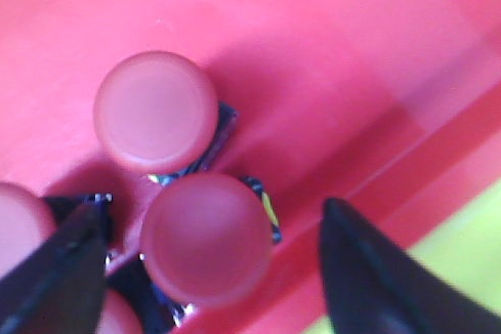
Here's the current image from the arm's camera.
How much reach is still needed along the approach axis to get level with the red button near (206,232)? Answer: approximately 1.6 centimetres
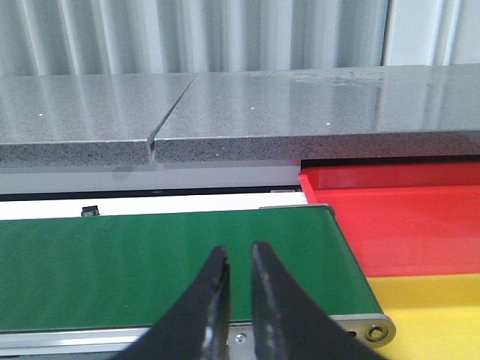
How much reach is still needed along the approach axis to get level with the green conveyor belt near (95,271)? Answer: approximately 15.6 centimetres
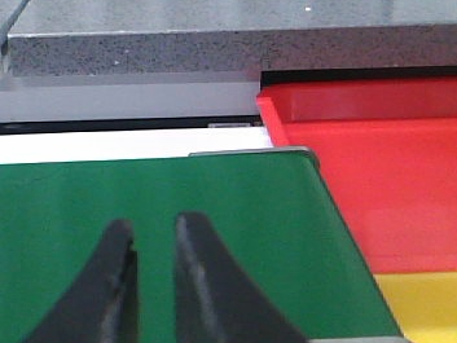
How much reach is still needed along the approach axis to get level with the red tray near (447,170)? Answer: approximately 32.4 centimetres
